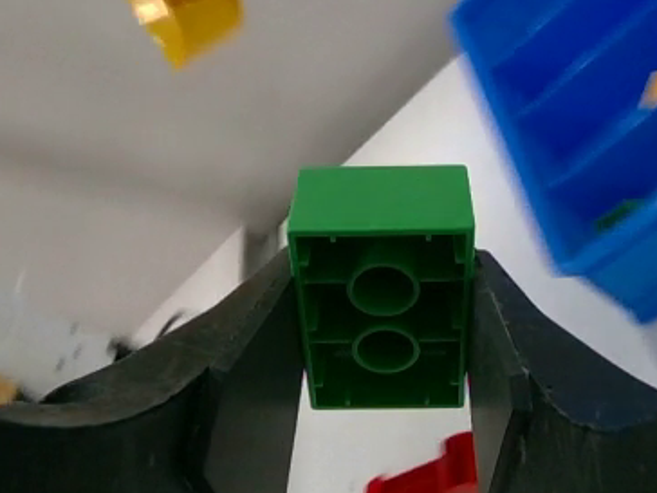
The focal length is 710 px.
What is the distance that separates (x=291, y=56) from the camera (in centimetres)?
80.5

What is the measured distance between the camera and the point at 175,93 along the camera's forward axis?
83.0cm

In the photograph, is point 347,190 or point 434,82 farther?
point 434,82

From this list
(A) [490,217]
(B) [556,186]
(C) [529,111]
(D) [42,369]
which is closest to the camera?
(B) [556,186]

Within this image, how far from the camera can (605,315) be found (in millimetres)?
442

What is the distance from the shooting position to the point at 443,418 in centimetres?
51.9

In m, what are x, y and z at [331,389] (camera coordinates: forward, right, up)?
(0.146, 0.001, -0.028)

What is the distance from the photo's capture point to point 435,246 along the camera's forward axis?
0.417ft

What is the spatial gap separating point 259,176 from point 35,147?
261 mm

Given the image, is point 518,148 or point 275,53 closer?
point 518,148

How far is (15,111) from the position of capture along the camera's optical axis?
2.742ft

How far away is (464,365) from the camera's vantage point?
140mm

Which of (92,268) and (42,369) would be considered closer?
(42,369)

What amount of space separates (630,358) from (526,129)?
0.182 m

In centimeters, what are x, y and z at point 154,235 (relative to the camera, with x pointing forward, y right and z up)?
(96.7, -22.6, 1.6)

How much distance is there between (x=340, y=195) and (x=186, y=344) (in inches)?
1.71

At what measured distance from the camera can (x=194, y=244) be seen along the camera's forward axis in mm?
981

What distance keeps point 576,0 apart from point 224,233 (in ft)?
1.898

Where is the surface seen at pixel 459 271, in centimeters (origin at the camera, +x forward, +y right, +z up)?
(12.5, 2.3, -0.4)

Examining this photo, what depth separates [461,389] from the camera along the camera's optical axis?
0.142m

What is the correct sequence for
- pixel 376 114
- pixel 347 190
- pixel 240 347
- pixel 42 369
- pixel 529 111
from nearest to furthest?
pixel 240 347 < pixel 347 190 < pixel 529 111 < pixel 42 369 < pixel 376 114

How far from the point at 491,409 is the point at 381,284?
1.67 inches

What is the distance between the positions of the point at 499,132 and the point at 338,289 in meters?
0.368
